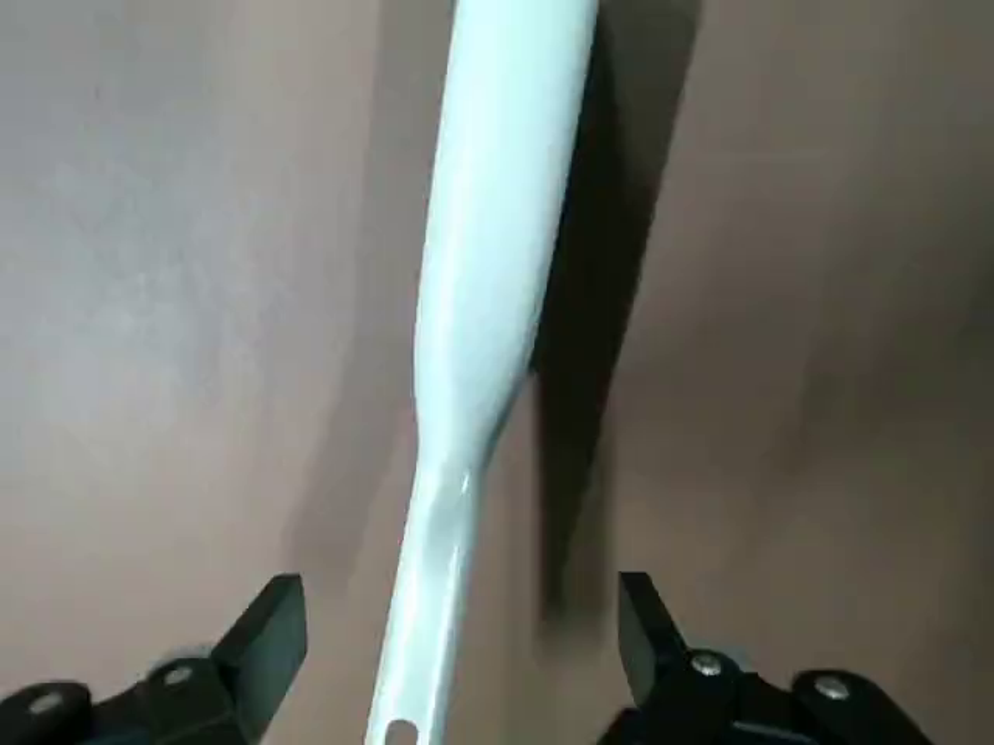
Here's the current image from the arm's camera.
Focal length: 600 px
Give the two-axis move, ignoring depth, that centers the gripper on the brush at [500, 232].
1 cm right and 9 cm up to line up with the brush at [500, 232].
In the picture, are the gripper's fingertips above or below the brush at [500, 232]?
In the picture, the gripper's fingertips are below the brush at [500, 232].
